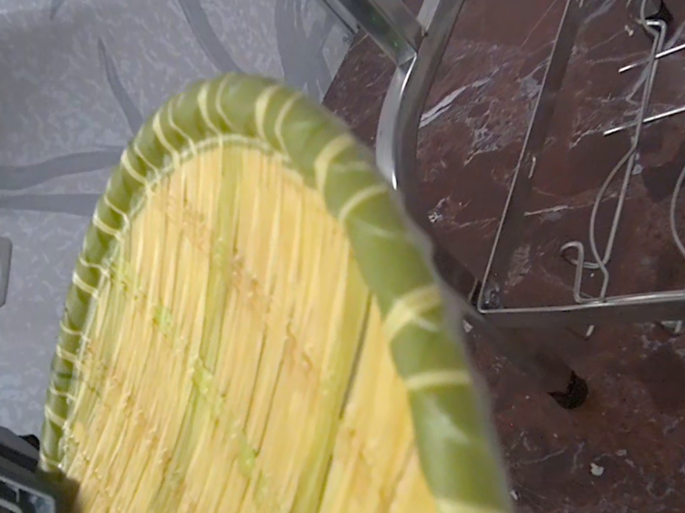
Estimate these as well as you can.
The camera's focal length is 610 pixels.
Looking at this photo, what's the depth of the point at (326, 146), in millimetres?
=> 95 millimetres
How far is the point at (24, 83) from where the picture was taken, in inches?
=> 25.8 inches
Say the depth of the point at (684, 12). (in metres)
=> 0.385 metres
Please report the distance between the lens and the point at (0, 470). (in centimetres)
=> 18.2 centimetres
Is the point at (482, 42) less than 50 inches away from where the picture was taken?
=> yes
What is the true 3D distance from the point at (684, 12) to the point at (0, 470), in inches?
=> 16.4 inches
